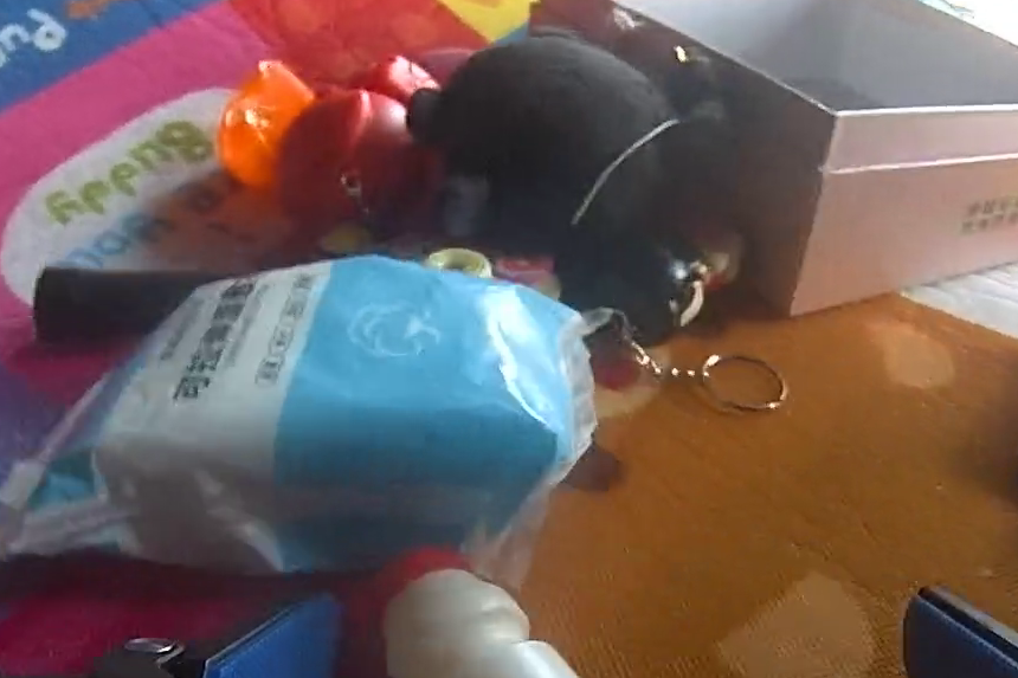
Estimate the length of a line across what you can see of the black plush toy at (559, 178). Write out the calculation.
Physical size: about 8.1 cm
Edges: (445, 159), (712, 205)
Apparent size = sqrt((712 - 445)^2 + (205 - 159)^2) = 271 px
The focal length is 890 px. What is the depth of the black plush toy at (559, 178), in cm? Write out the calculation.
Distance = focal length * physical size / apparent size = 890 * 8.1 / 271 = 26.6 cm
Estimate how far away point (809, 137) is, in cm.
25.1
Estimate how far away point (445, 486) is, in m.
0.159
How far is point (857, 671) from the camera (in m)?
0.174
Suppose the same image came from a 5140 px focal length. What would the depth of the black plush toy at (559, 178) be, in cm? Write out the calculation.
Distance = focal length * physical size / apparent size = 5140 * 8.1 / 271 = 153.6 cm
